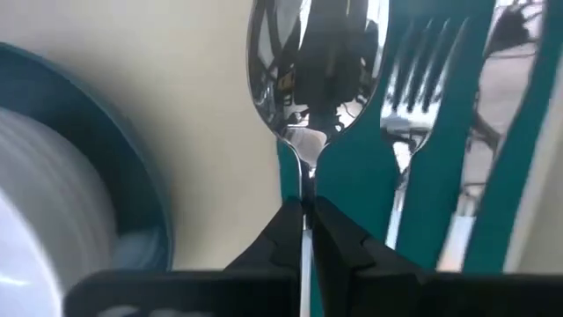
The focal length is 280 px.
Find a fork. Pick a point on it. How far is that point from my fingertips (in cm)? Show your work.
Where the fingertips would meet: at (309, 206), depth ≈ 10.9 cm
Fork: at (409, 114), depth ≈ 14.4 cm
Ahead = object depth - fingertip depth = 14.4 - 10.9 = 3.5 cm
Right of the fingertips ≈ 5.5 cm
Down from the fingertips ≈ -4.1 cm
Total distance = √(ahead² + right² + down²) = √(3.5² + 5.5² + (-4.1)²) = 7.7 cm
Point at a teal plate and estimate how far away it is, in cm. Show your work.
Position in the image: (41, 92)
Edge pixels: (16, 48), (171, 264)
Size in pixels = √((171 - 16)² + (264 - 48)²) = 266 px
True size ≈ 17.5 cm
Distance from the camera = focal length × true size / size in pixels = 280 × 17.5 / 266 = 18.4 cm
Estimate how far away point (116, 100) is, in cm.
18.6
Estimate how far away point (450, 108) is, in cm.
13.9
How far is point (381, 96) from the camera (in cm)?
14.3
